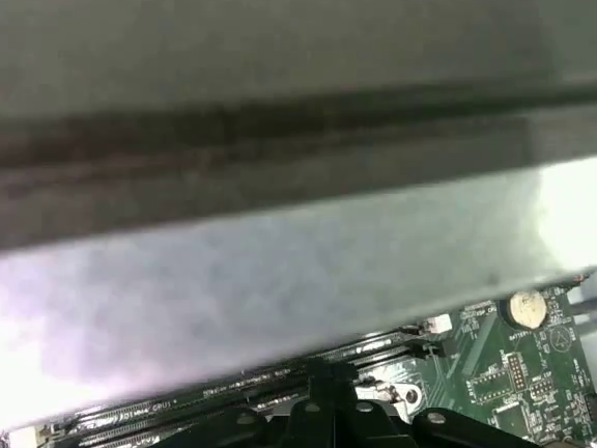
Of the two, the spot at pixel (367, 439) and the spot at pixel (577, 420), the one nearest the camera is the spot at pixel (367, 439).
The estimated distance from the spot at pixel (402, 332) to the spot at pixel (367, 439) is 8 cm.
Out of the spot at pixel (595, 441) and the spot at pixel (591, 285), the one further from the camera is the spot at pixel (591, 285).
distance from the spot at pixel (595, 441) to the spot at pixel (402, 345) is roughly 11 cm
The range from the camera to the spot at pixel (402, 345) is 17 cm.
For the spot at pixel (402, 332) versus the spot at pixel (584, 304), the deeper object is the spot at pixel (584, 304).
